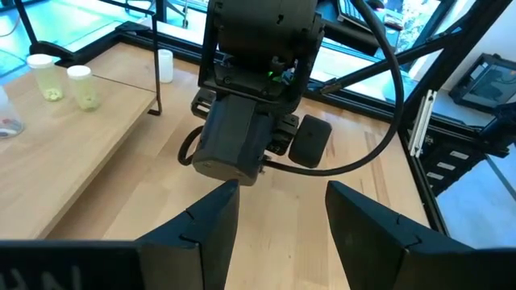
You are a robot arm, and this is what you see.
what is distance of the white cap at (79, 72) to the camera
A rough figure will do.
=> ~34 cm
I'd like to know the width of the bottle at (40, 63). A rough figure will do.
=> ~3 cm
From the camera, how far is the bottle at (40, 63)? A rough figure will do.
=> ~34 cm
